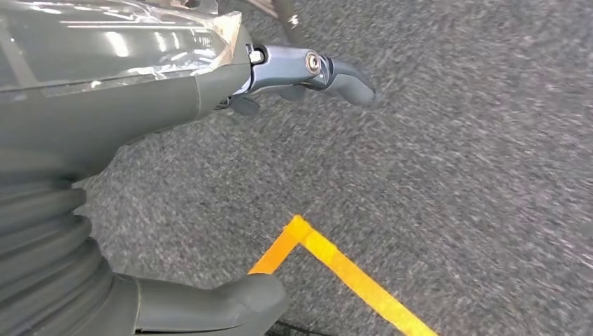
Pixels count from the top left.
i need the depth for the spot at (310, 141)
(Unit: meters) 0.638 m
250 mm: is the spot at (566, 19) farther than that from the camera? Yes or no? yes
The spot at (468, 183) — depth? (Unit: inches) 21.4 in
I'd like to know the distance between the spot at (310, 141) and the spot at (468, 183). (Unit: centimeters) 31.1 cm
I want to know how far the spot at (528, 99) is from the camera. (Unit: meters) 0.553 m
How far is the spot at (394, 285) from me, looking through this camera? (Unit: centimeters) 53.1 cm
